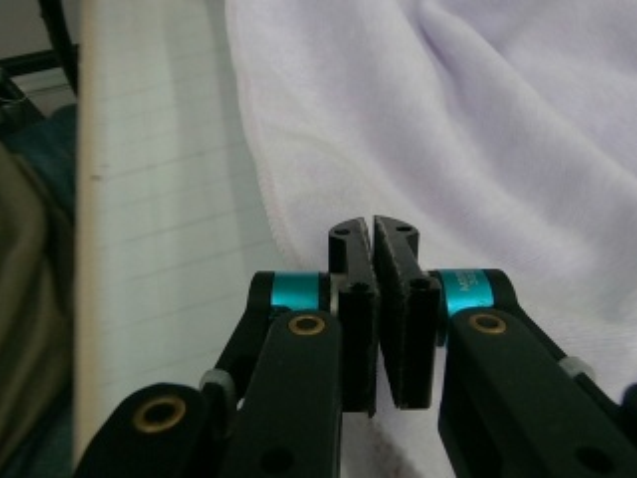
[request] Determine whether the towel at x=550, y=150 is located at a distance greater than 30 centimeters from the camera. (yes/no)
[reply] No
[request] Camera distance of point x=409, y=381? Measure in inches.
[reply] 3.3 inches
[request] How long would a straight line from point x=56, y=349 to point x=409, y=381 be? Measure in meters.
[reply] 0.236 meters
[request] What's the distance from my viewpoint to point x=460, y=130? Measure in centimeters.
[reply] 19.5 centimeters
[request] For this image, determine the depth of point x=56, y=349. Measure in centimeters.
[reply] 24.7 centimeters
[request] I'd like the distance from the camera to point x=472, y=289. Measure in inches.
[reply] 3.3 inches
